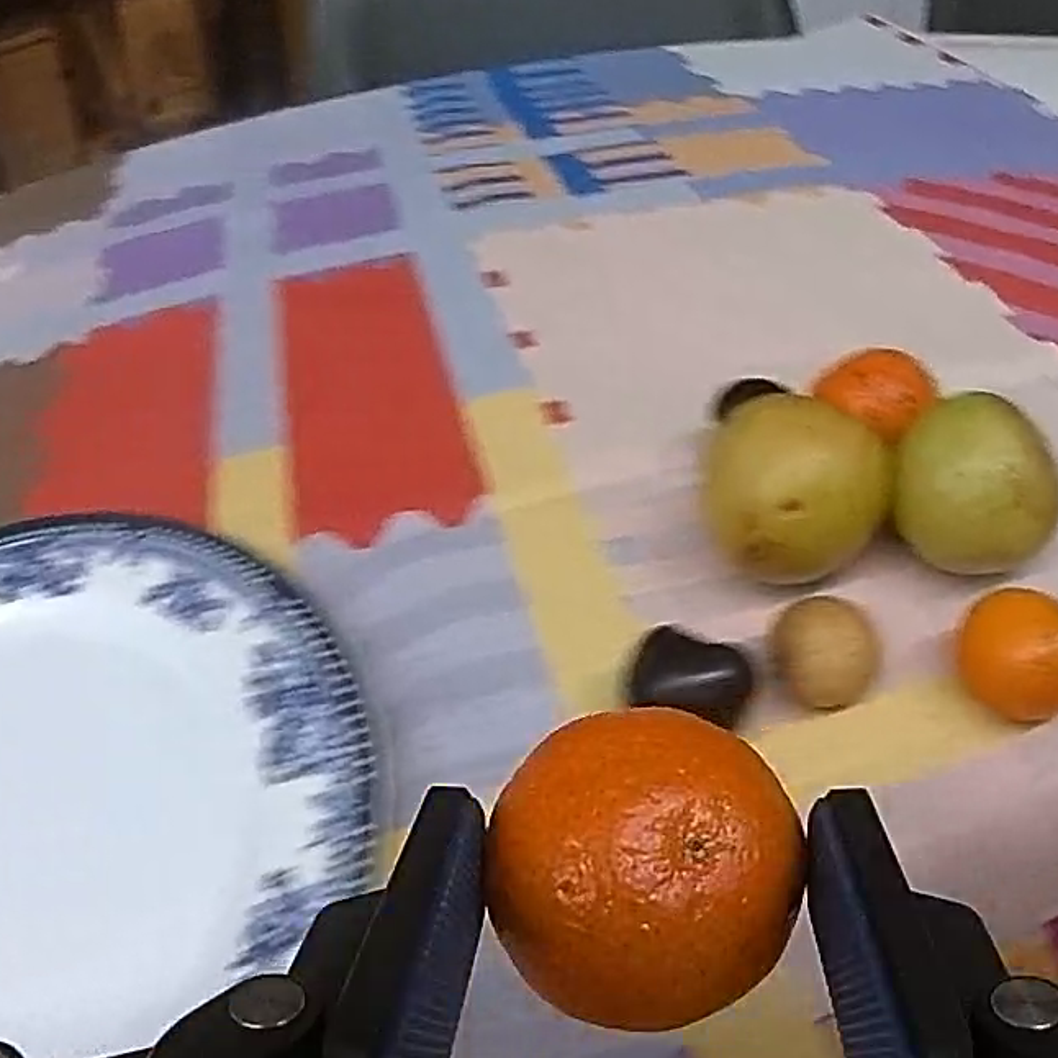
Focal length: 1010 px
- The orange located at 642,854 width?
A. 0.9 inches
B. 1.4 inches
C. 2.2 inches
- B
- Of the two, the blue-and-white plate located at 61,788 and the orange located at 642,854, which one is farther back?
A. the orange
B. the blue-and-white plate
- B
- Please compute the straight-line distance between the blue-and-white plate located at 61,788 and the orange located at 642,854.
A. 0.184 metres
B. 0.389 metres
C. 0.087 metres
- A
